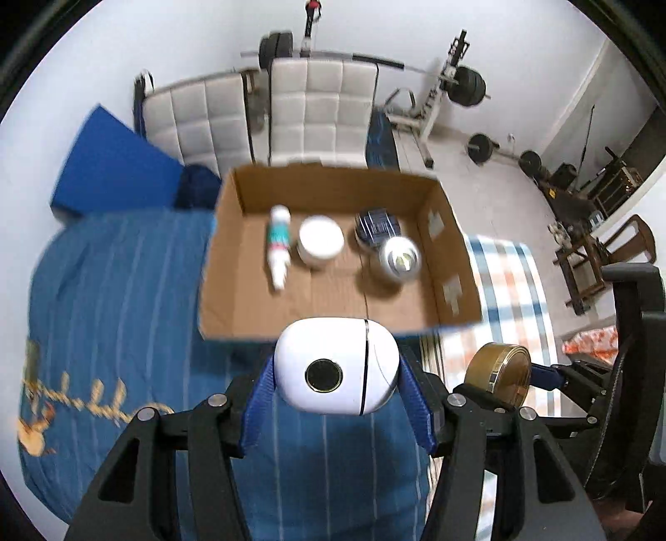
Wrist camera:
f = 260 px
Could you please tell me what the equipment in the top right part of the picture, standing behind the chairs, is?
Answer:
It is weightlifting equipment with a barbell on a rack.
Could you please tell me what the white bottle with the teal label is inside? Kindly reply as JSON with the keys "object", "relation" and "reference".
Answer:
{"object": "white bottle with teal label", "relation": "in", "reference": "open cardboard box"}
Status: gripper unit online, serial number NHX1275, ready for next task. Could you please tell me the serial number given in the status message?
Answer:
The serial number is NHX1275.
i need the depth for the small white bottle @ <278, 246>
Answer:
Close to 36.6cm.
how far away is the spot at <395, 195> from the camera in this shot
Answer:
It's about 40.9cm away.
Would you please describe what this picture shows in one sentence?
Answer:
A gripper holds a white rounded object above a bed with a blue cover, where an open cardboard box contains a few small containers, with chairs and weightlifting equipment in the background.
